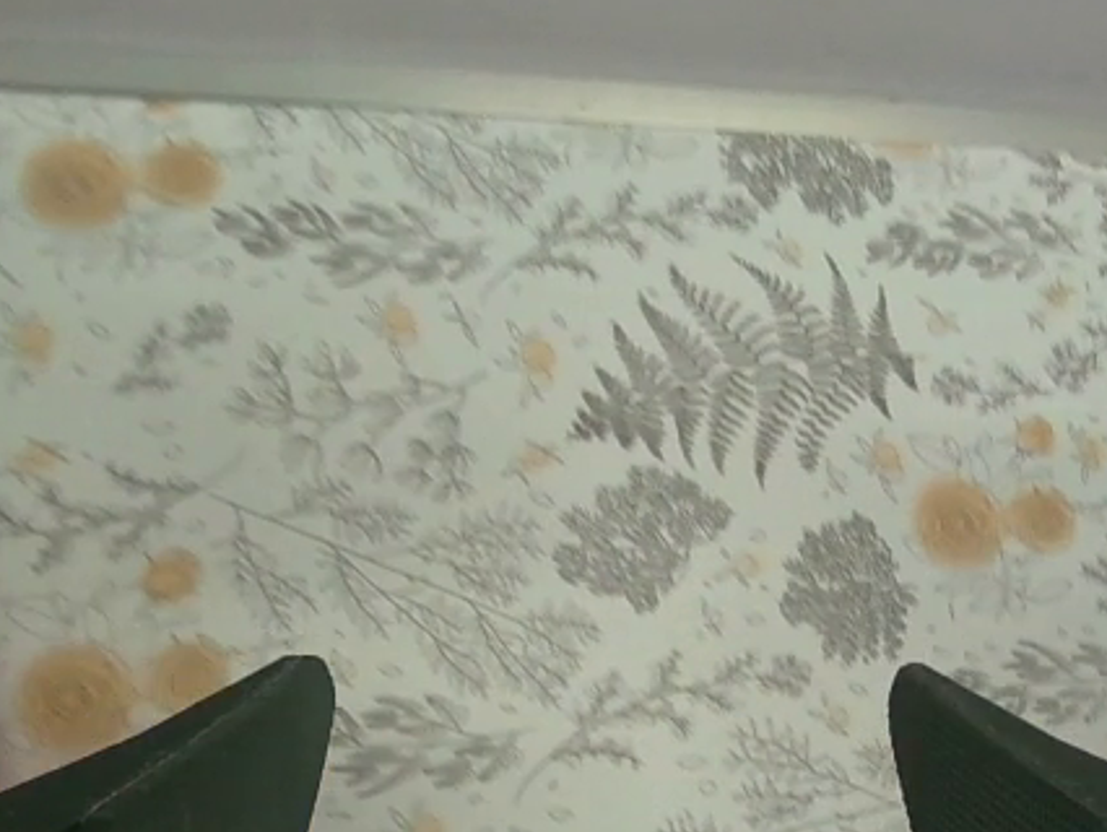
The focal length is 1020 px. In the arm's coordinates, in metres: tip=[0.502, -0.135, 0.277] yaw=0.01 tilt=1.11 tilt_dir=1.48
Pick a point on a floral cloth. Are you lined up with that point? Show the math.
Floral cloth: pixel (617, 440)
Spot straight below the gripper: (480, 753)
Gap right in the image ≈ 0.051 m
Gap up in the image ≈ 0.125 m
Image right, in the arm's axes = (cos(yaw), sin(yaw)) = (cos(0.01), sin(0.01)) = (1.000, 0.010)
Image up, in the arm's axes = (-sin(yaw), cos(yaw)) = (-0.010, 1.000)
Move = gap right × image right + gap up × image up = 0.051 × (1.000, 0.010) + 0.125 × (-0.010, 1.000) = (0.050, 0.126) m
Goal = tip + move = (0.502, -0.135) + (0.050, 0.126) = (0.552, -0.009) m
Distance to move = √(0.050² + 0.126²) = 0.136 m
Lined up (within 0.02 m)? 0.136 ≥ 0.02, so no
